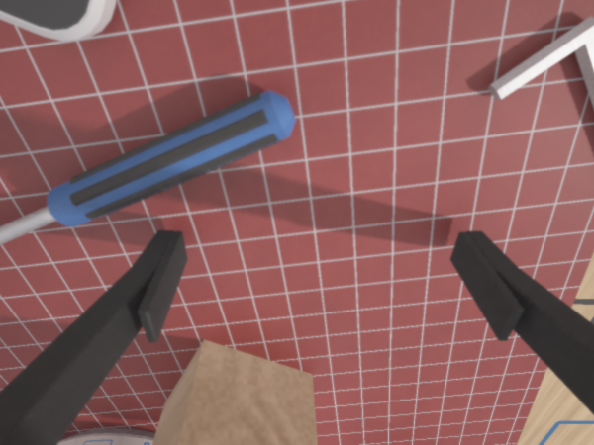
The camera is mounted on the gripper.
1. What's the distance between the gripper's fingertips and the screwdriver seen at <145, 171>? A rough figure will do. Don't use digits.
Two inches.
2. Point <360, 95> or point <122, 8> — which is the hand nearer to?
Point <360, 95>.
